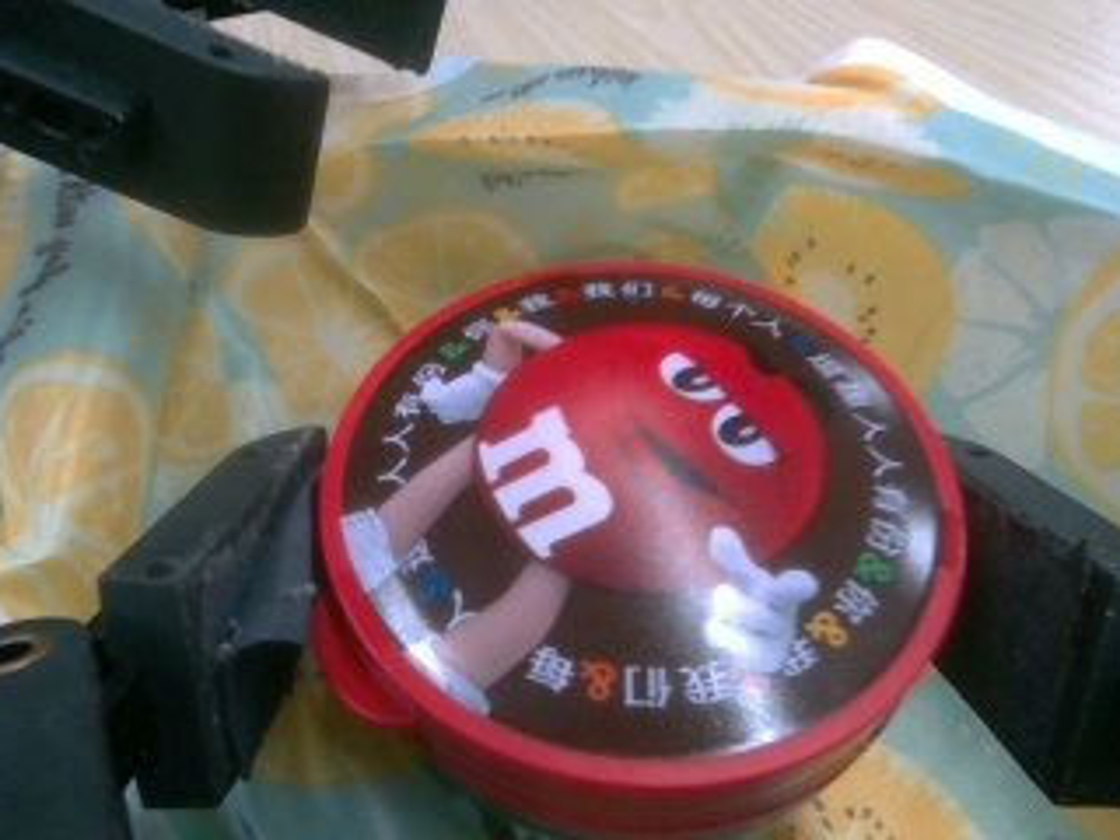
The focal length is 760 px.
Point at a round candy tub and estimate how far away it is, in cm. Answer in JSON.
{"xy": [642, 516], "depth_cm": 7.1}
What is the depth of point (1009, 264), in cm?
10.5
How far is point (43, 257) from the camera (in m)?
0.104
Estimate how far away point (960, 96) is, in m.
0.105
